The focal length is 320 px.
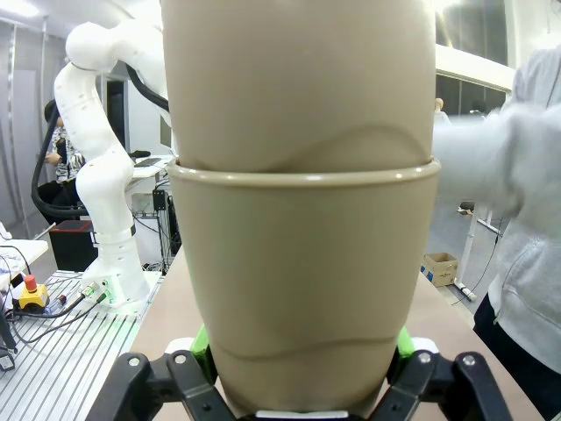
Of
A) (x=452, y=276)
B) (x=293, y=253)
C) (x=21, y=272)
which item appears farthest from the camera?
(x=452, y=276)

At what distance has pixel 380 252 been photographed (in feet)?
0.228

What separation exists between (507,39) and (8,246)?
7257mm

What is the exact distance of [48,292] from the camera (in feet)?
2.560

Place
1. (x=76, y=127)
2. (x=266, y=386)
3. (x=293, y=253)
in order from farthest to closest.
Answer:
(x=76, y=127) > (x=266, y=386) > (x=293, y=253)

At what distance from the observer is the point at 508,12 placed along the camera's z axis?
3.836m

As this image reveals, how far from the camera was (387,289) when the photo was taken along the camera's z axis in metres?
0.076

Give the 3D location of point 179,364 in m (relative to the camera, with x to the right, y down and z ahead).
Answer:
(-0.032, 0.045, 0.091)

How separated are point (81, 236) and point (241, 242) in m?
2.316

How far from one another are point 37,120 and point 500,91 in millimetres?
7988

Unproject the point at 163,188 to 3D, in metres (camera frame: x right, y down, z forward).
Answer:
(-0.898, -0.279, 2.312)

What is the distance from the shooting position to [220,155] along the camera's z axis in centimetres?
6.6

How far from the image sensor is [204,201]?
6.9 centimetres

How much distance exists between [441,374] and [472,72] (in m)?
6.674

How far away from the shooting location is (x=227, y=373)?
0.308ft

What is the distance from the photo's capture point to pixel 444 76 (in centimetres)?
507.1

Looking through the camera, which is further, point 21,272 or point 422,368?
point 21,272

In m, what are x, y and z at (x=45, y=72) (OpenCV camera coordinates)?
(-3.046, -1.971, 2.945)

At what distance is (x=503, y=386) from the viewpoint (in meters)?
0.349

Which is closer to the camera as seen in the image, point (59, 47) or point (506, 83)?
point (59, 47)

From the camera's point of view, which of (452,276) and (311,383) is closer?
(311,383)
